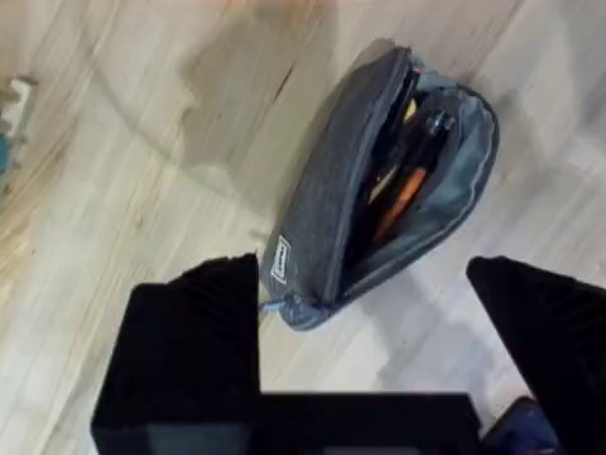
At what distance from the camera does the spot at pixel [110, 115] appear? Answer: Approximately 367 mm.
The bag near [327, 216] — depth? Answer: The depth is 335 mm.
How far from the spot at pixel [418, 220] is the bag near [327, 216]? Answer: Around 70 mm, point to point.
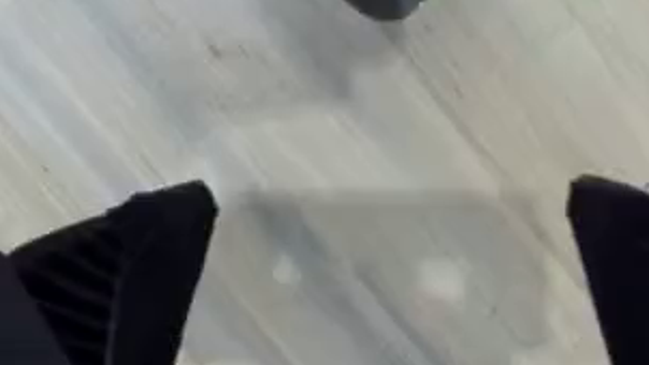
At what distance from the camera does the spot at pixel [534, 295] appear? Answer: Approximately 426 mm.
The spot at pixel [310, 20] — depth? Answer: The depth is 409 mm.
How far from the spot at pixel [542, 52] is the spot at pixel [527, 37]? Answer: Around 12 mm, point to point.
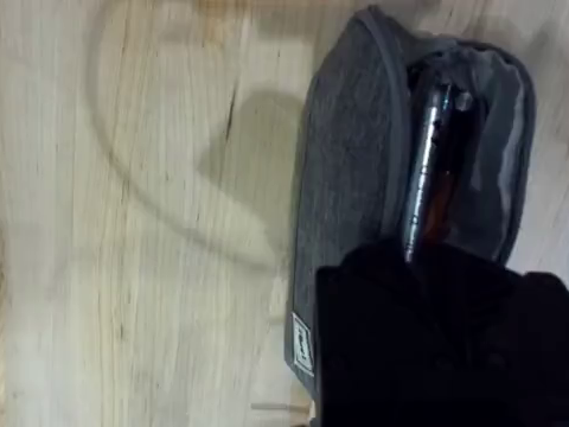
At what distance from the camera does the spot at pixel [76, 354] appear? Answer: Approximately 320 mm.
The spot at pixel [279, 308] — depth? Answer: The depth is 304 mm.
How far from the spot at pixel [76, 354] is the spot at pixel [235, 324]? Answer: Around 119 mm, point to point.
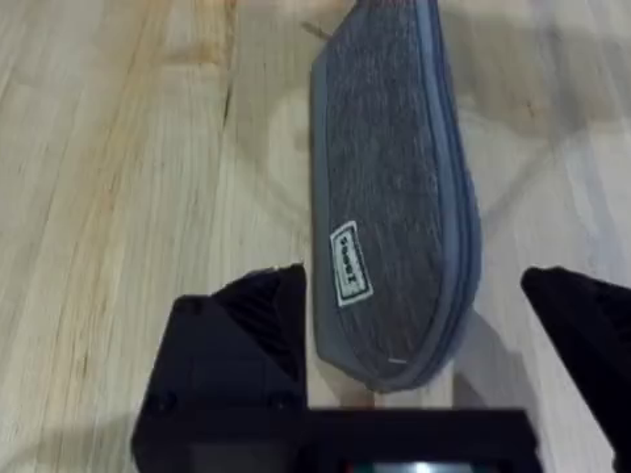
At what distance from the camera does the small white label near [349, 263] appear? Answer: Approximately 223 mm.
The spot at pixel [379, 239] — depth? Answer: The depth is 209 mm.
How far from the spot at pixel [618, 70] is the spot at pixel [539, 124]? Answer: Around 94 mm, point to point.
